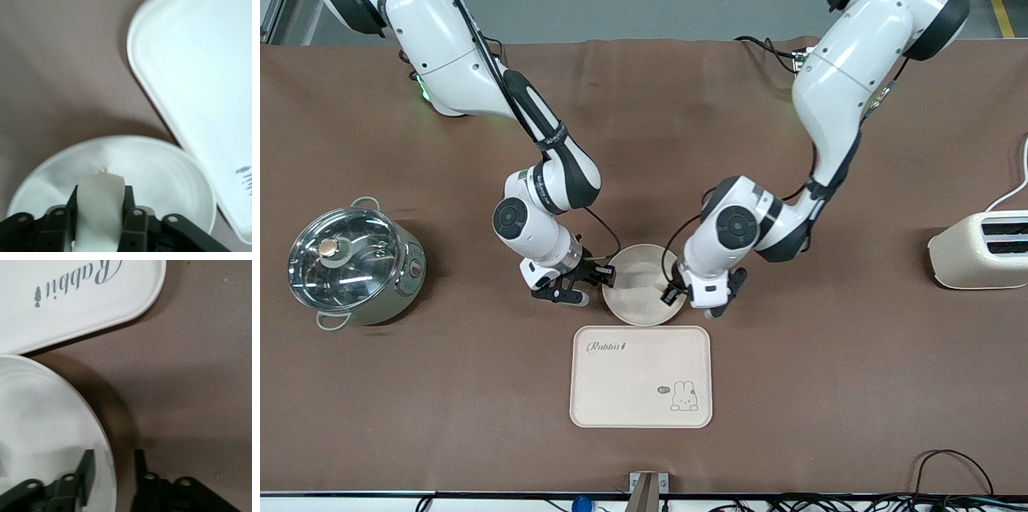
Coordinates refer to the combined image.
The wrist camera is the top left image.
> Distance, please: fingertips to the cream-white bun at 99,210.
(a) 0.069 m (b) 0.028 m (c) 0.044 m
c
